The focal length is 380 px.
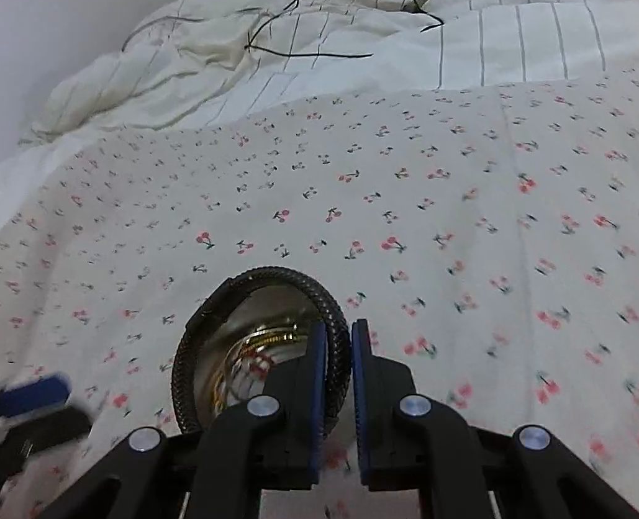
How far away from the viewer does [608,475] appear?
10.7 cm

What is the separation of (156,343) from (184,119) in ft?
1.623

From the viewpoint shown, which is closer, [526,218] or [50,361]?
[526,218]

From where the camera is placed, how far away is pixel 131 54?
601 millimetres

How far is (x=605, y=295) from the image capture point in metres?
0.171

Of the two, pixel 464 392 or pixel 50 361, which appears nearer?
pixel 464 392

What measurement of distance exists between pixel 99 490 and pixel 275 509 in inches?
5.43

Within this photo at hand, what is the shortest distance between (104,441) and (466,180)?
0.333 meters

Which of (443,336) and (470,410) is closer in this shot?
(470,410)

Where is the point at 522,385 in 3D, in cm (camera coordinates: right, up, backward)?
(9.7, -6.2, -15.9)

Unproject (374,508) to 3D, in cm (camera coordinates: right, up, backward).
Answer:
(2.4, -11.5, -14.8)

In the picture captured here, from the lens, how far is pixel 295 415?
79 mm

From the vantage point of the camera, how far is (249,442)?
2.72 inches

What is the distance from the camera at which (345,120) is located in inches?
15.69

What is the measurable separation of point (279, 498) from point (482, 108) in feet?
1.205

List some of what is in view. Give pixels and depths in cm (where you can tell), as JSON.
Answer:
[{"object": "bed", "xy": [523, 208], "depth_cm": 23.4}, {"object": "black bangle", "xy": [188, 351]}]

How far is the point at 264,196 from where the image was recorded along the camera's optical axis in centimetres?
34.5

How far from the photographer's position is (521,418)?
0.485 ft
